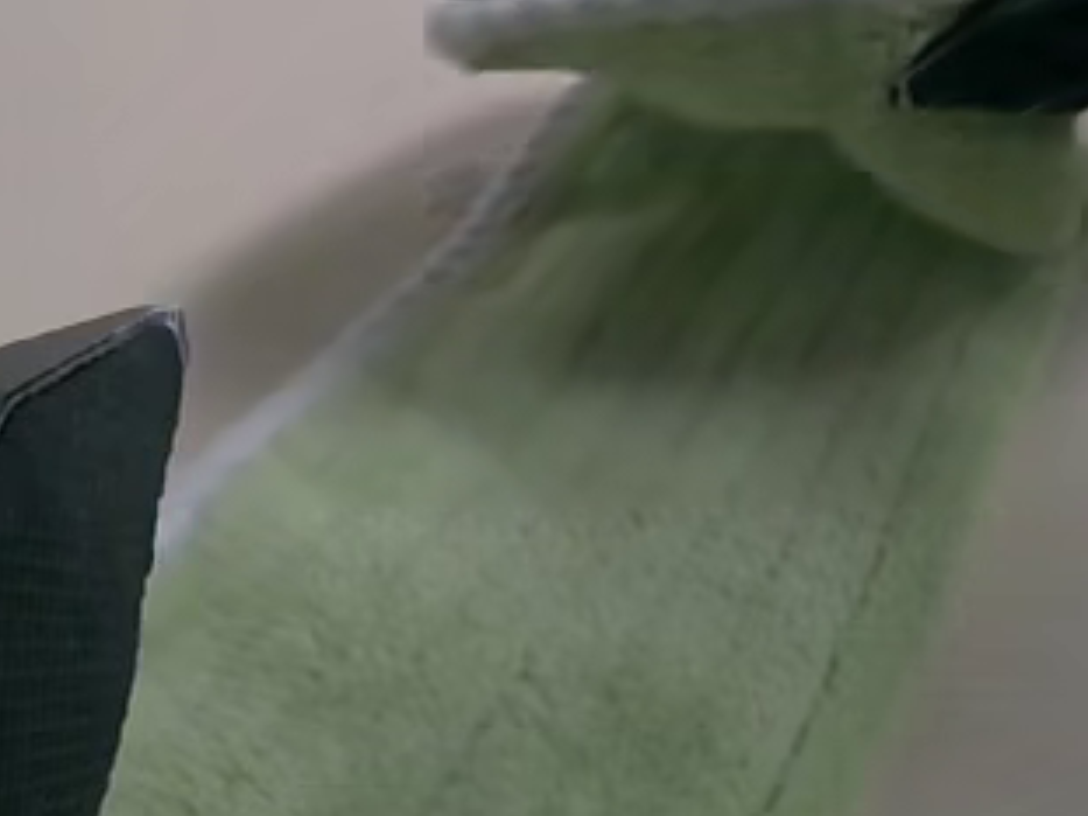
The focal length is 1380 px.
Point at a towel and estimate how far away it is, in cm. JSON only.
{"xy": [540, 611], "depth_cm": 20.6}
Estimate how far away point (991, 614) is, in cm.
21.6
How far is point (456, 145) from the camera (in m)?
0.329
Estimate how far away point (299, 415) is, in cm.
24.5
